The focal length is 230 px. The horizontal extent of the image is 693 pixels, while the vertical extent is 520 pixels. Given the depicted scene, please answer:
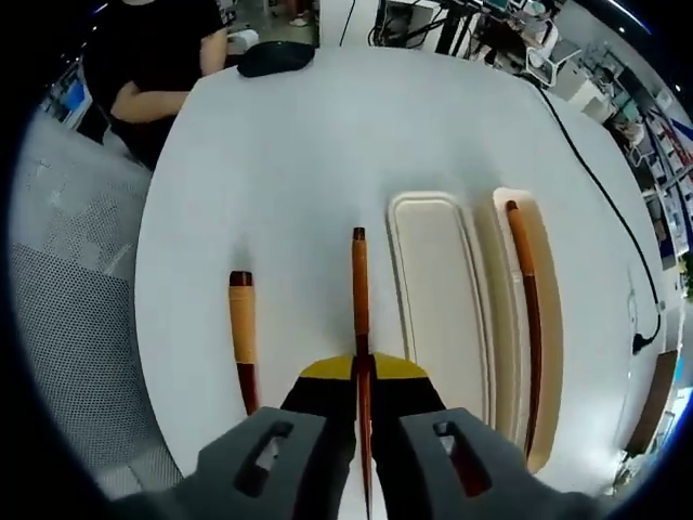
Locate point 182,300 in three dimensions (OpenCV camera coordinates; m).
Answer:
(-0.122, 0.032, 0.125)

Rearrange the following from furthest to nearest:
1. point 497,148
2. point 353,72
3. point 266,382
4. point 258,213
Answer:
point 353,72, point 497,148, point 258,213, point 266,382

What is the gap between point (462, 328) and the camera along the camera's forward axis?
130mm

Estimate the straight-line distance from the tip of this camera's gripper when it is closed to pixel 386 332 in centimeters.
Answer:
1.2

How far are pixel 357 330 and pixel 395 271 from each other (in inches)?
1.72

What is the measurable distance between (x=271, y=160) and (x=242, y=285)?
98 millimetres

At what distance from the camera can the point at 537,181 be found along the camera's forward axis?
17.6 centimetres

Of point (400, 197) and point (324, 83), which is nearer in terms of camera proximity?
point (400, 197)

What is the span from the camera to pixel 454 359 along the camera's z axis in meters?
0.124

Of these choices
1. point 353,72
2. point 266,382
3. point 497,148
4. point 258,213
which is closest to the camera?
point 266,382

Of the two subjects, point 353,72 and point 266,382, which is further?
point 353,72

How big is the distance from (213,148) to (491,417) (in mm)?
312

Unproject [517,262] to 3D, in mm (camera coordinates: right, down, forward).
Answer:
(122, 5, 143)

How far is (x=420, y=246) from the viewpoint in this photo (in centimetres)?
14.4

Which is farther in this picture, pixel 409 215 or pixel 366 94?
pixel 366 94

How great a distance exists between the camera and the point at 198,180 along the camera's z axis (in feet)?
0.500

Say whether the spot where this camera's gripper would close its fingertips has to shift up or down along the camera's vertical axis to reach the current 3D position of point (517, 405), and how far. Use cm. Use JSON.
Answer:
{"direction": "down", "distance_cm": 4.4}

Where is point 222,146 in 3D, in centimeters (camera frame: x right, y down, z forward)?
(-11.9, -9.7, 16.3)

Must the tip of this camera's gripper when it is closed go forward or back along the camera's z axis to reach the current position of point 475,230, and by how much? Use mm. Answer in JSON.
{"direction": "forward", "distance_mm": 22}

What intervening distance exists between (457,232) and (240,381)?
17.1 cm

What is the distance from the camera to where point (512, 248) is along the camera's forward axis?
0.145 m

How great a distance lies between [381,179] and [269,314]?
0.392 feet

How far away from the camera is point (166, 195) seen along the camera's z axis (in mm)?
148

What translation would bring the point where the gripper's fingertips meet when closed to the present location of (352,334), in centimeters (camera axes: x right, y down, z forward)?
(-1.3, -1.0, 0.0)

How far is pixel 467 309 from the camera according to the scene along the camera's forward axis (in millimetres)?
134

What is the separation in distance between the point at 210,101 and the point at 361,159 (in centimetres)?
21.0

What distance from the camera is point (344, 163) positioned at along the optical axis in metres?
0.162
